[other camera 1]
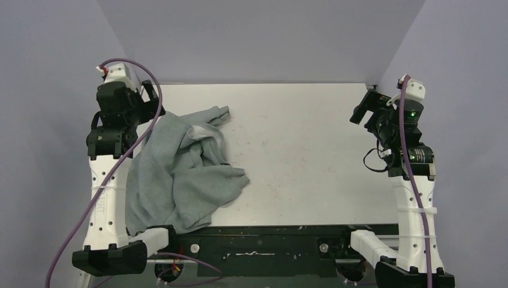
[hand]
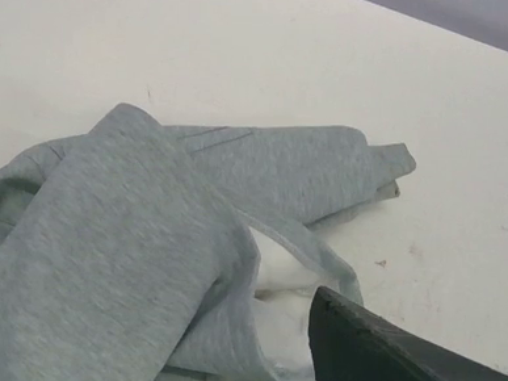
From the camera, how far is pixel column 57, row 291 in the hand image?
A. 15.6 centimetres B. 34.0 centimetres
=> B
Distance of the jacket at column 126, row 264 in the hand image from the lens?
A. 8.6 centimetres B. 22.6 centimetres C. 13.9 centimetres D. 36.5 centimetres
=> D
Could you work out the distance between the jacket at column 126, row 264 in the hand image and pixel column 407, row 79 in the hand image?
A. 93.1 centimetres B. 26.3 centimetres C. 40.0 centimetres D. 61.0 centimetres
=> C
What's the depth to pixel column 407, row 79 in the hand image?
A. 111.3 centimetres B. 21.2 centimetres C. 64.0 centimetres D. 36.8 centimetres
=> C
